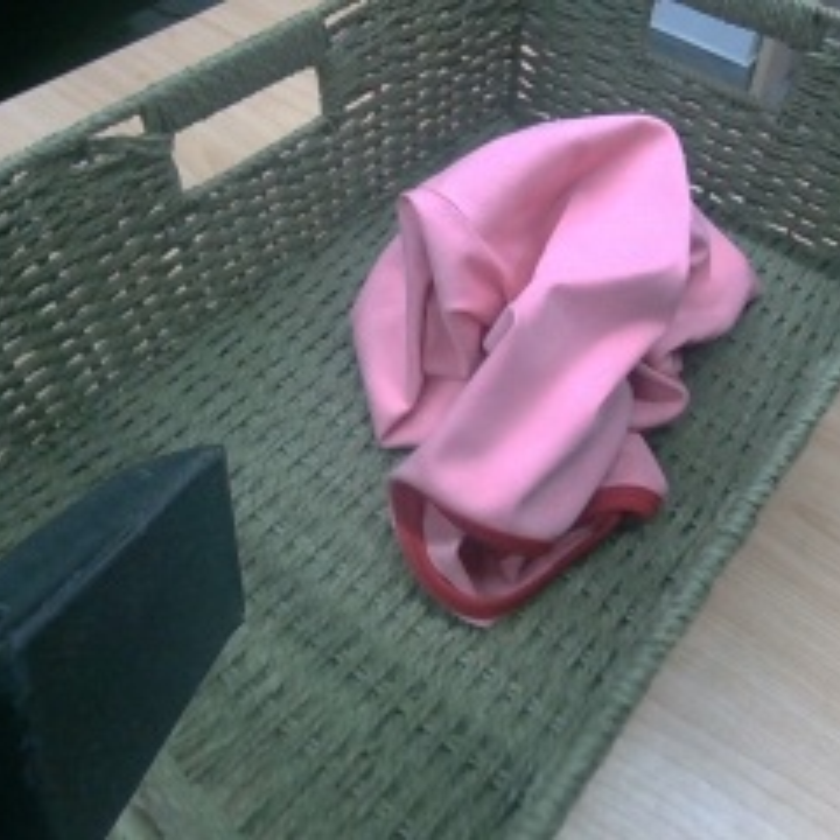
Operator: Do you know how wide the pink cloth is?
Robot: Approx. 18.3 cm.
